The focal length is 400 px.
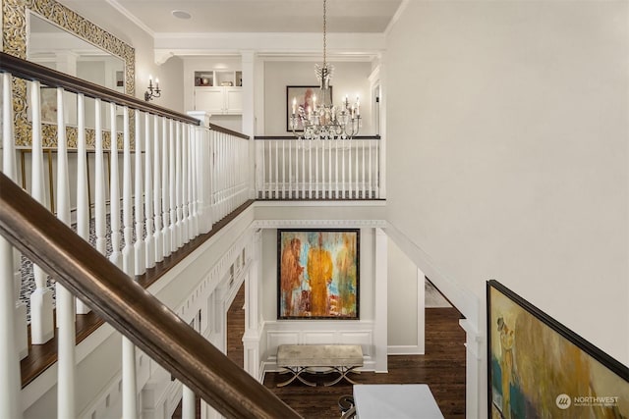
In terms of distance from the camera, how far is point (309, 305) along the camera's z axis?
7.11m

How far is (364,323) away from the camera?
707cm

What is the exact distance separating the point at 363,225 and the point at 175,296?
3.67 m

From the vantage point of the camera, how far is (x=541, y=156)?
1.75 m

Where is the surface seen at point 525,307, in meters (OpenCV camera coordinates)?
(0.98, 0.46, 1.84)

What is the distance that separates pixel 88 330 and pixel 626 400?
1715mm

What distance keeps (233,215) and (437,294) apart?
26.3ft

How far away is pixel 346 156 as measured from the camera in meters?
6.36

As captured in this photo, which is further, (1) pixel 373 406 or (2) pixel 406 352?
(2) pixel 406 352

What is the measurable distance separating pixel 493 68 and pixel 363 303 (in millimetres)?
5497

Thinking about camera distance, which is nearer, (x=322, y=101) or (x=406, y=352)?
(x=322, y=101)

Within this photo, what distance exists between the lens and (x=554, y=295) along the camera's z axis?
1.67 metres

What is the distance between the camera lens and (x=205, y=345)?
727mm

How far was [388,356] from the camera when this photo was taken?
7.21 m

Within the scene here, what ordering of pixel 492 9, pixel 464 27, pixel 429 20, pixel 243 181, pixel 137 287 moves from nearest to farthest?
pixel 137 287 → pixel 492 9 → pixel 464 27 → pixel 429 20 → pixel 243 181

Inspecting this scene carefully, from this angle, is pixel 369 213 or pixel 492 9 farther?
pixel 369 213

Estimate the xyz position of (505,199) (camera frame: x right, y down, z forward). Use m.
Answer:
(1.00, -0.05, 2.07)

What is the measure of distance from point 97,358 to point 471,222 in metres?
2.14

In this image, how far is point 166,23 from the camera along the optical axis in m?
5.19

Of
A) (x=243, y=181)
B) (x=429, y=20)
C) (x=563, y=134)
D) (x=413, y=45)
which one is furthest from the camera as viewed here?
(x=243, y=181)

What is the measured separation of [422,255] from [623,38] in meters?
2.61

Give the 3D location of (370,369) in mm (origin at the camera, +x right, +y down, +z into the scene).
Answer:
(966, 2788, 6887)

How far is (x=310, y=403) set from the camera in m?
5.98
